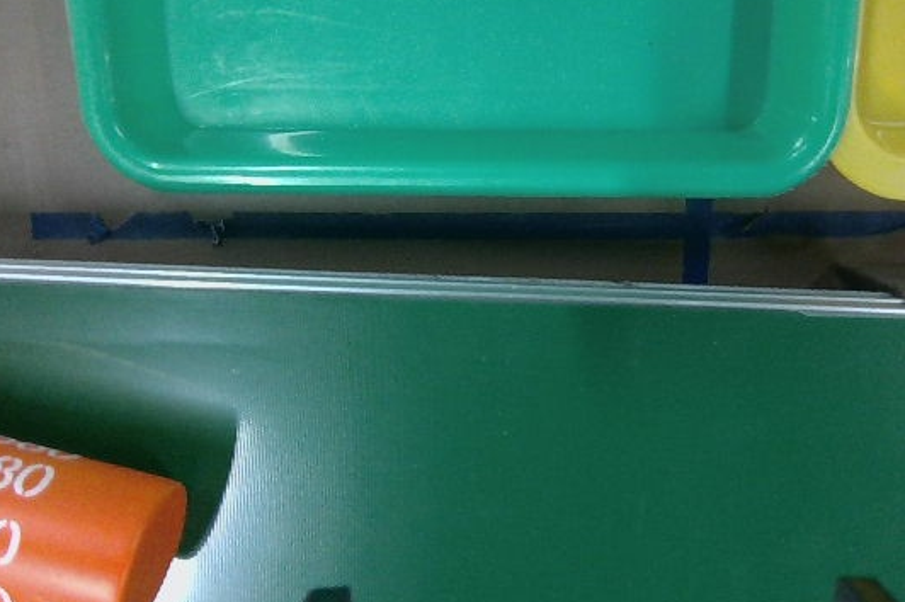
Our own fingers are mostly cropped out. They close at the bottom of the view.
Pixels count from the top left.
- Tell me if the green tray near (364, 50) is further right than the fingers. Write 1 for yes and 0 for no.
- 0
- What is the separation between the fingertips and the orange cylinder (mm)?
- 148 mm
- Looking down the gripper's axis, how far ahead of the tips is the green tray near (364, 50) (mm)?
- 130 mm
- how far is the green tray near (364, 50) off the gripper line vertically in the hand cam
Use mm.
- up by 136 mm
